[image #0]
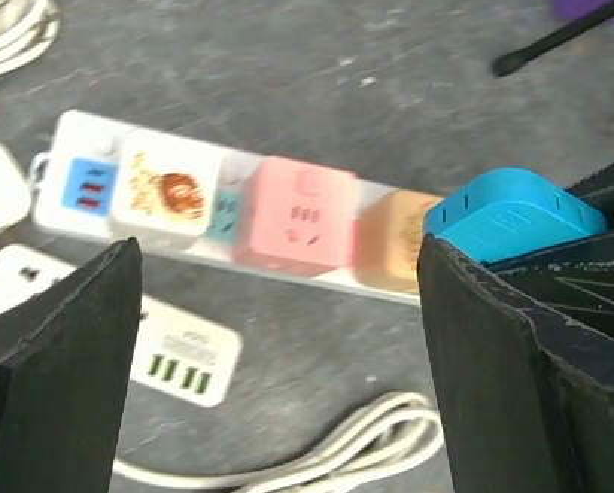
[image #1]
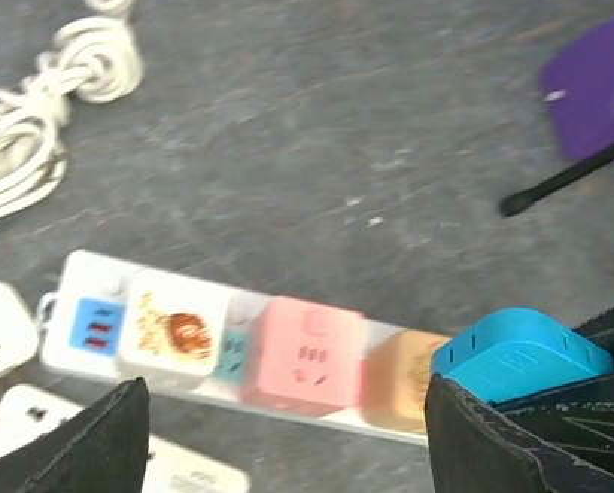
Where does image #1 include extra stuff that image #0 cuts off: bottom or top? Top.
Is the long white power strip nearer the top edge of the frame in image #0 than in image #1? Yes.
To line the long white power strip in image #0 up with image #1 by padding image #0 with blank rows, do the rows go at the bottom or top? Top.
